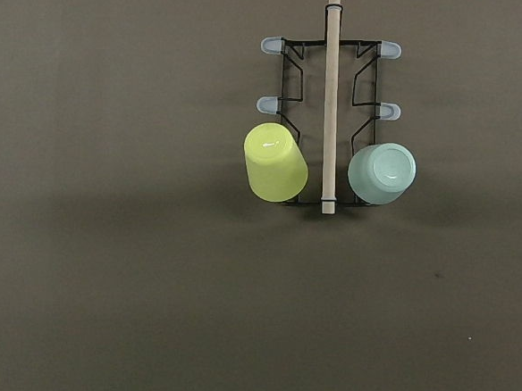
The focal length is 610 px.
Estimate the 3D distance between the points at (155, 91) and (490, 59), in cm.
47.7
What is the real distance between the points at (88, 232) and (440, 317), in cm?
49.3
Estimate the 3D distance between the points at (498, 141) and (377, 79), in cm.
18.9
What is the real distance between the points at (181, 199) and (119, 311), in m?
0.17
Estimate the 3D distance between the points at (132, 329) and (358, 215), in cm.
34.2
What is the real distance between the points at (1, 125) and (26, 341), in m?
0.29
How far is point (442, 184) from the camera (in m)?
0.85
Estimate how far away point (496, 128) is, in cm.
85.3
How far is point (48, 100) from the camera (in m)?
0.85
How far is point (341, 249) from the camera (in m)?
0.84
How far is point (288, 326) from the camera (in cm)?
82.6
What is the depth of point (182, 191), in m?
0.85
